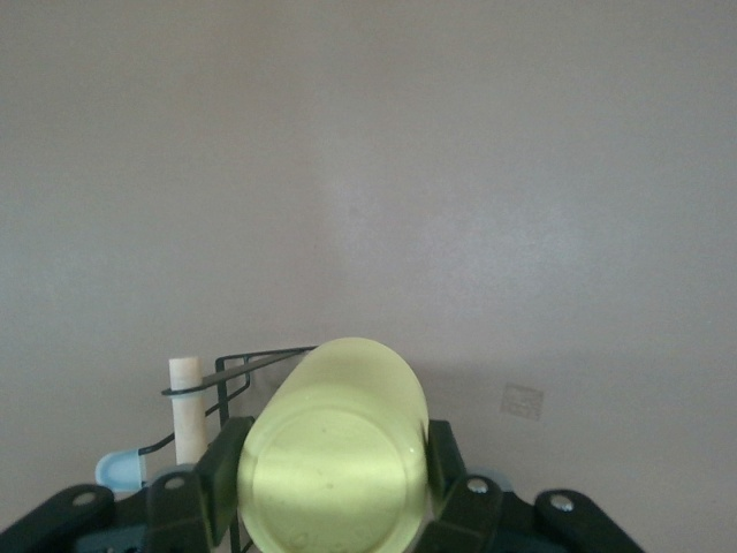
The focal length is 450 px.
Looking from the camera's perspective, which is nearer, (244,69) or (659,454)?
(659,454)

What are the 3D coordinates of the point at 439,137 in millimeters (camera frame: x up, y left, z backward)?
(115, -56, -365)

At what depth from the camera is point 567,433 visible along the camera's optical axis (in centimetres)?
33.8

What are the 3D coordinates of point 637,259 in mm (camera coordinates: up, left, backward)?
(14, -204, -339)

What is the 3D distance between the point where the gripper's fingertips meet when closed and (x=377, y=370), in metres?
0.03

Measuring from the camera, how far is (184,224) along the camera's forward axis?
0.39m

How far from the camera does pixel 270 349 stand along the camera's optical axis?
14.69 inches

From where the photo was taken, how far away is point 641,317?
336 millimetres

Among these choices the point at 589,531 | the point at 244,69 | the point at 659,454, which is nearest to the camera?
the point at 589,531

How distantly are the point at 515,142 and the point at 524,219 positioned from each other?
63 mm

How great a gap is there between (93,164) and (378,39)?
0.28 meters

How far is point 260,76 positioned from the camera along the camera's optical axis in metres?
0.39

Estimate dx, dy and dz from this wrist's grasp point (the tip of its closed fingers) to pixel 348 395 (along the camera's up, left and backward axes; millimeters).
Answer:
(24, -4, 29)

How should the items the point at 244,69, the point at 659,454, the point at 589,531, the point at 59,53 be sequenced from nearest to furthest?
the point at 589,531, the point at 659,454, the point at 244,69, the point at 59,53

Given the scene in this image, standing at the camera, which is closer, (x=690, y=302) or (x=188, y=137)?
(x=690, y=302)

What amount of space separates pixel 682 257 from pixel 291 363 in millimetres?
315

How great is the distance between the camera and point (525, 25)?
361mm

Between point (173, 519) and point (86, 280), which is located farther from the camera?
point (86, 280)

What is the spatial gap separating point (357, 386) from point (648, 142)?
1.082 ft

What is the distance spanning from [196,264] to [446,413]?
24.5 cm

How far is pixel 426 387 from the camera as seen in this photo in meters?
0.35

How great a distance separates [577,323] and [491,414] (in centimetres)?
9.7

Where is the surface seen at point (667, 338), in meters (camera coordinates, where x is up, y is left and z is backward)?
(-0.045, -0.223, -0.332)

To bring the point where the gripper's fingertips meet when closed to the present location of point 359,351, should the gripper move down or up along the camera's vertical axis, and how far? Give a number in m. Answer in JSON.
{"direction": "up", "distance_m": 0.027}

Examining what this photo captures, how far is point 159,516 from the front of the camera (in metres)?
0.10

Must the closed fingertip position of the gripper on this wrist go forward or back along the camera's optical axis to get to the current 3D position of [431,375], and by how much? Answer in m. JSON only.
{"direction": "forward", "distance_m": 0.191}

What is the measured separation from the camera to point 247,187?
0.39 meters
